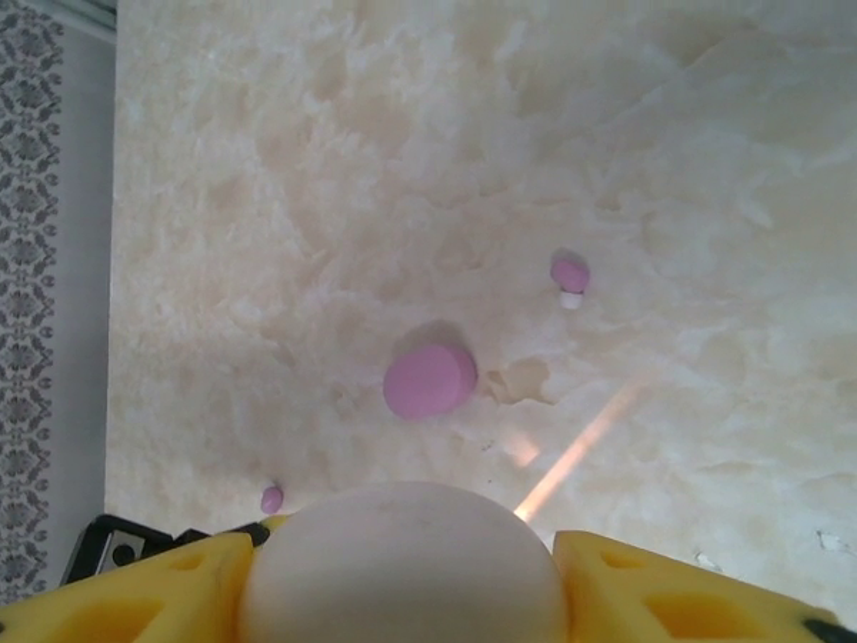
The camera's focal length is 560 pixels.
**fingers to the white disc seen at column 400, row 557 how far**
Distance is 0.6 in.

